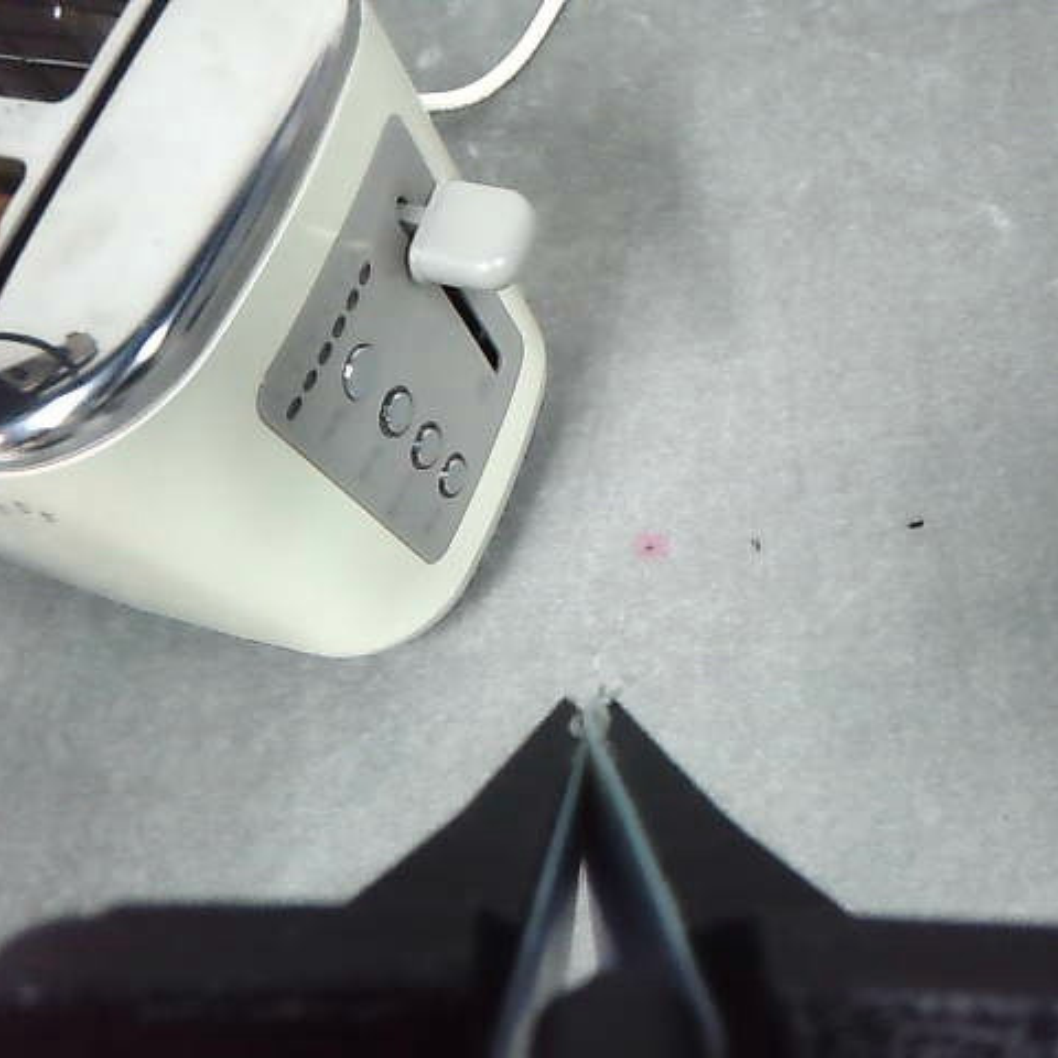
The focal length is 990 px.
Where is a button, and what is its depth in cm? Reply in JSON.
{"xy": [472, 232], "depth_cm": 24.4}
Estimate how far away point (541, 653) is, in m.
0.343
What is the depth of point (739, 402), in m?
0.361
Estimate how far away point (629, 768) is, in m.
0.107
